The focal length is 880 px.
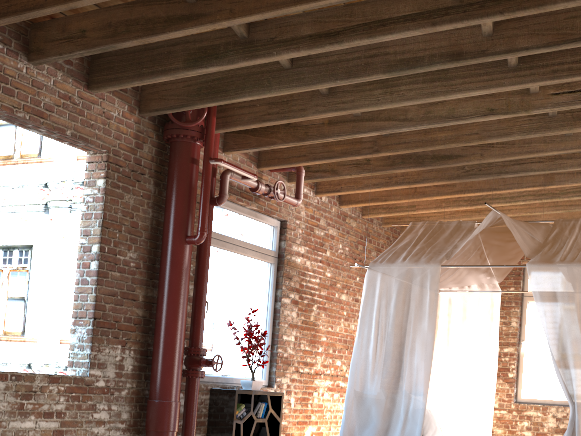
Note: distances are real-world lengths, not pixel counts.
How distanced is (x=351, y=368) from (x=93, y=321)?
7.85 ft

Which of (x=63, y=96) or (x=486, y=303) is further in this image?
(x=486, y=303)

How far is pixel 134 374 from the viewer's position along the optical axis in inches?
297

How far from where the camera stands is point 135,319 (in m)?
7.58

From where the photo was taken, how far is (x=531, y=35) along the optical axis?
238 inches

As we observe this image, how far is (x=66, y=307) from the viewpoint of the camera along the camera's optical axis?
21952 mm

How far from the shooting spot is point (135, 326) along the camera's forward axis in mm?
7577

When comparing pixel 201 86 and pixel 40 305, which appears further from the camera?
pixel 40 305

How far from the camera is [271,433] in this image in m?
8.87

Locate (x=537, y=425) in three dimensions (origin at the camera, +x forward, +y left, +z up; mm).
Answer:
(10634, -3102, -2585)

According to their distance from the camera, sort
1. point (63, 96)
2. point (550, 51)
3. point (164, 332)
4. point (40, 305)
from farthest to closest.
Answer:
point (40, 305) → point (164, 332) → point (63, 96) → point (550, 51)

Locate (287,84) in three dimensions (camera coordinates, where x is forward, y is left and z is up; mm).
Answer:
(7033, 17, 1008)

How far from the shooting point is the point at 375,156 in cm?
861

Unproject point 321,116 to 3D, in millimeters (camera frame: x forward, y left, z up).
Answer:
(7571, -262, 834)

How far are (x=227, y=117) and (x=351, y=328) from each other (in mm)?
3811

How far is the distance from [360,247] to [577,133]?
144 inches

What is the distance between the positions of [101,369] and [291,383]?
115 inches

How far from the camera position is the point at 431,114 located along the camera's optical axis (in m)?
7.65

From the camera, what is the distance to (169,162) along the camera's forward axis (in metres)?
7.87

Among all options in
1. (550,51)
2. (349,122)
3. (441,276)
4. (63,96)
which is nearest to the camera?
(550,51)

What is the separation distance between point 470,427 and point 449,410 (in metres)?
0.31

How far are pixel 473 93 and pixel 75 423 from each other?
157 inches

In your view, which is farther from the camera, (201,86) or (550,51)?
(201,86)
